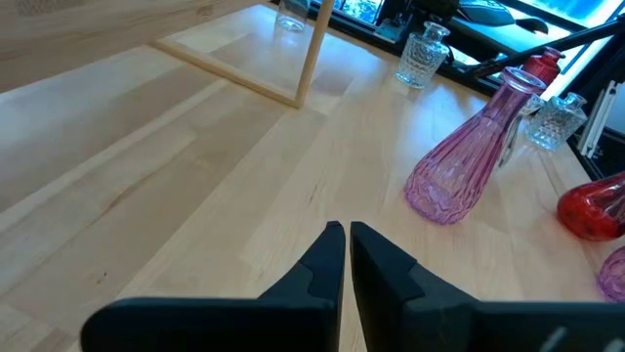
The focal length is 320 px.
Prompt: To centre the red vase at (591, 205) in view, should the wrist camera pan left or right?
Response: Right

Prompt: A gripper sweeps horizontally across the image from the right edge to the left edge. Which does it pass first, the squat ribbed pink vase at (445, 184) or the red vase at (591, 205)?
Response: The red vase

